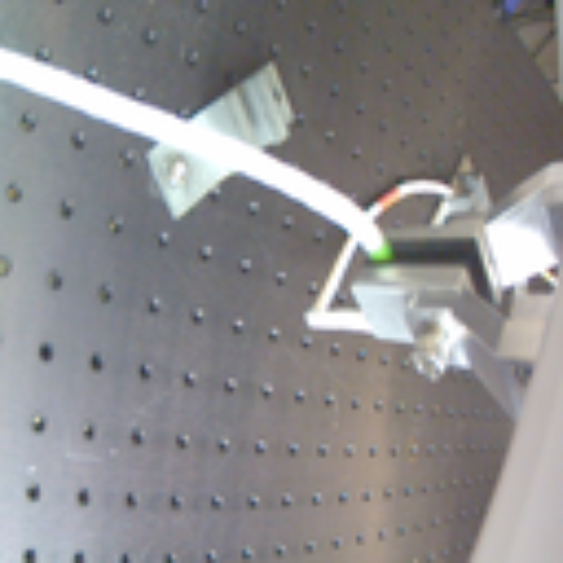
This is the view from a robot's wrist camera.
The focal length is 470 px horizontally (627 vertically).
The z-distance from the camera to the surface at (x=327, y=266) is 0.293 m.
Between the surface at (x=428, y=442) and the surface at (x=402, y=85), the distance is 0.213 m.
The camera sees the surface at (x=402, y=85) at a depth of 0.339 m.
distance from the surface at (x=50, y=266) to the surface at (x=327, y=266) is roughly 0.166 m
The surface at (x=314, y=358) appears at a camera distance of 0.287 m.
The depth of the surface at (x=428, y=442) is 0.360 m.
